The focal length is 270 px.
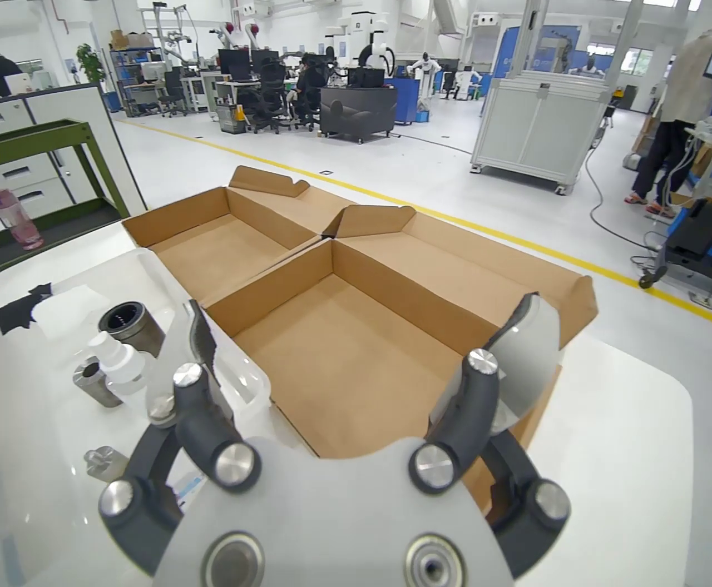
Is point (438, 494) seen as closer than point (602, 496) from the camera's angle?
Yes

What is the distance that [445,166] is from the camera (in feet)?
9.416

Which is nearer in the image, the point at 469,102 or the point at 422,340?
the point at 422,340

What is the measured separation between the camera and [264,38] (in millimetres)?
6058

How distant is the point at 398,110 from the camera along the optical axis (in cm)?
405.9

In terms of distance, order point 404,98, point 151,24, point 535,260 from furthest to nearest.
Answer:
point 151,24 > point 404,98 > point 535,260

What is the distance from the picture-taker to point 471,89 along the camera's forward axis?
6260 mm

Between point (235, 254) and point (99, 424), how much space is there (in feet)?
1.043

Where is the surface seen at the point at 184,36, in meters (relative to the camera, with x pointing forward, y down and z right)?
(4.761, -4.865, -3.143)

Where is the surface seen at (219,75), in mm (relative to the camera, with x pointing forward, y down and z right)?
(3814, -3182, -1917)

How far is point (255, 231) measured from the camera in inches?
22.25

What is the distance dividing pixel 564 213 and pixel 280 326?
2.542 meters

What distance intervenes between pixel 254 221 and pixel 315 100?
4.201 metres

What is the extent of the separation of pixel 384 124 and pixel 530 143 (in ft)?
6.557

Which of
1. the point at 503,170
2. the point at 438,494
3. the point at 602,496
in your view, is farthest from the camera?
the point at 503,170

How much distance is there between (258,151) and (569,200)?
3280 millimetres

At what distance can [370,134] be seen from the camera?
11.748 feet

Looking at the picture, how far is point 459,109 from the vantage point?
5.898 m

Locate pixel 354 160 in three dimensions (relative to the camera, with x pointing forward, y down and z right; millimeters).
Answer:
(2942, -1406, 80)

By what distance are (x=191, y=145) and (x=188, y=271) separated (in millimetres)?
3852

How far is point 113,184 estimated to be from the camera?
85.1cm

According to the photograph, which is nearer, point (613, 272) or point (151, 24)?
point (613, 272)

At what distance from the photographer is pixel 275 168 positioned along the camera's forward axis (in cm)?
266.5
